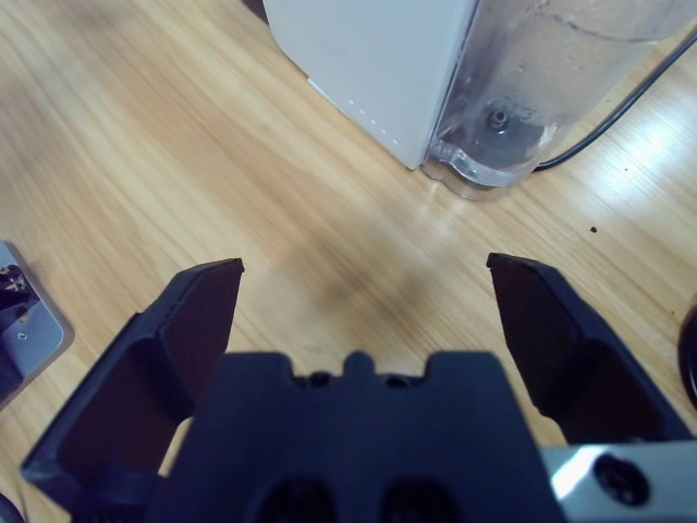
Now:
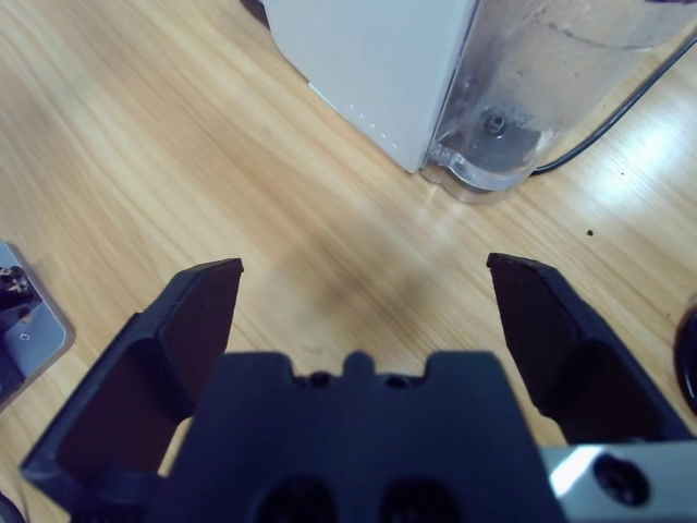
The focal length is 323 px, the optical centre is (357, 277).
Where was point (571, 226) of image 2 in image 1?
[574, 222]
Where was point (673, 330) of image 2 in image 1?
[678, 328]
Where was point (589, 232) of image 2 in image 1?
[593, 229]
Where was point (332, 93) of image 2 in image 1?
[332, 89]
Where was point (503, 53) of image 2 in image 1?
[506, 47]
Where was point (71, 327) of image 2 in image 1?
[69, 326]
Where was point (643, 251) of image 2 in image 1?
[646, 248]
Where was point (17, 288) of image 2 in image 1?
[15, 287]
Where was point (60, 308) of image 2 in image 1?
[59, 308]
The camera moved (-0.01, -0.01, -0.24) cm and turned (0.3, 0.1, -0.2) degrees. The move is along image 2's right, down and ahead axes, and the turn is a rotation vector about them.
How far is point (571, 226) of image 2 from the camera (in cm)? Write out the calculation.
Match in image 1: (574, 222)
Lens distortion: small
Without the rotation = (574, 222) rotated by (-0.3, -0.1, 0.2) degrees = (573, 225)
Disparity in x = 573 − 571 = 2 px, too small to triangulate
Estimated depth ≈ 25.7 cm
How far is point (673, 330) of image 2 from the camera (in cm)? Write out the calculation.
Match in image 1: (678, 328)
Lens distortion: too large to triangulate
Estimated depth ≈ 23.8 cm
